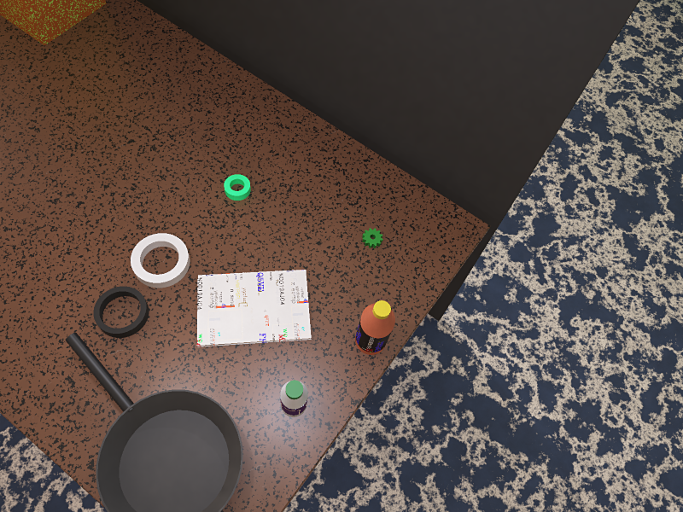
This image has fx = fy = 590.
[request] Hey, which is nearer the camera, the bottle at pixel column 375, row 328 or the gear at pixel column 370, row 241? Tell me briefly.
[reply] the bottle
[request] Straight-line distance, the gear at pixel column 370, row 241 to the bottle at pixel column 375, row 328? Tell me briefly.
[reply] Roughly 26.3 cm in a straight line.
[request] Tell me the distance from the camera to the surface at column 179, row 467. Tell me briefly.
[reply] Depth: 102.7 cm.
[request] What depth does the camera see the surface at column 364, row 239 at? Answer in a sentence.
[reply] I'd estimate 125.7 cm.
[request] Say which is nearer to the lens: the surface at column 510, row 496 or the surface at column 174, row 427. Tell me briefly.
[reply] Should be the surface at column 174, row 427.
